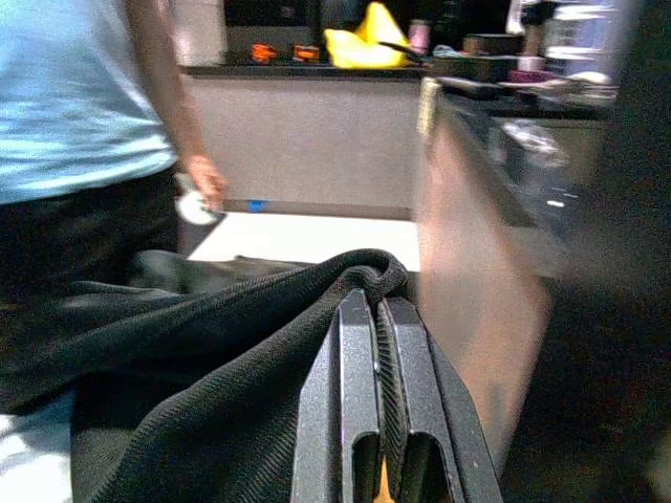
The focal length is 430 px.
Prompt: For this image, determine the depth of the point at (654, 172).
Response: 152 mm

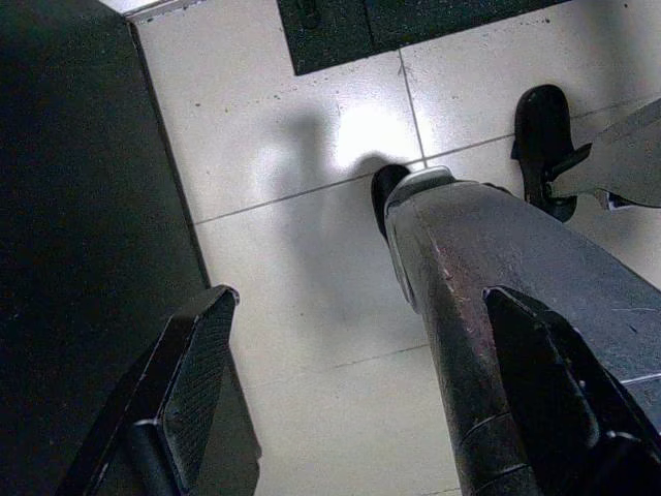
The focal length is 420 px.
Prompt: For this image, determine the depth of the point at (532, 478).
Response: 96 mm

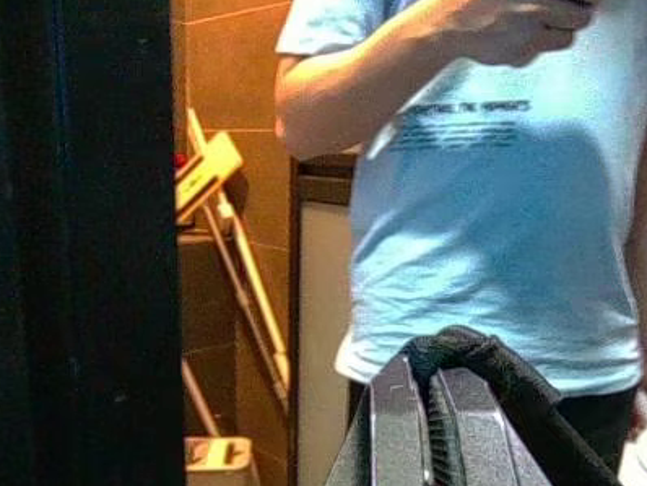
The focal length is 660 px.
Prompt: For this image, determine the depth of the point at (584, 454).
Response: 114 mm

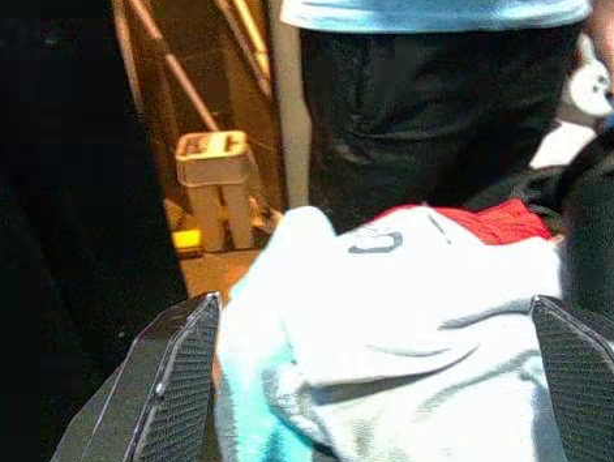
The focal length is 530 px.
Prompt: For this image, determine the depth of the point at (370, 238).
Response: 220 mm

